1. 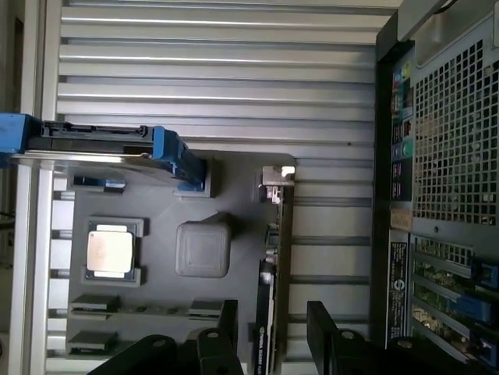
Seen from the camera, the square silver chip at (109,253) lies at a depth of 289 millimeters.
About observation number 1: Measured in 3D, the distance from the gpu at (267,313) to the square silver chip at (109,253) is 161 millimeters.
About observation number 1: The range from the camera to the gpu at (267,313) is 230 millimeters.
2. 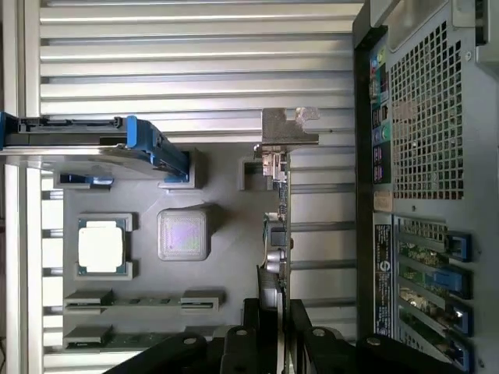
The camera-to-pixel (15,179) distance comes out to 313 millimeters.
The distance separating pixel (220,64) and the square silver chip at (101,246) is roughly 219 millimeters.
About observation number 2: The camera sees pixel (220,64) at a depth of 321 millimeters.
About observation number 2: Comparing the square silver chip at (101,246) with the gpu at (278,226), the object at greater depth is the square silver chip.
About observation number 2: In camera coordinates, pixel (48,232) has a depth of 316 millimeters.
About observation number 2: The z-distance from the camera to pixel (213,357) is 88 millimeters.
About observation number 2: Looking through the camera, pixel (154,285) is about 309 millimeters away.
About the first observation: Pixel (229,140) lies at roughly 315 millimeters from the camera.
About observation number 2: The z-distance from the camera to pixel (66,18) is 319 millimeters.
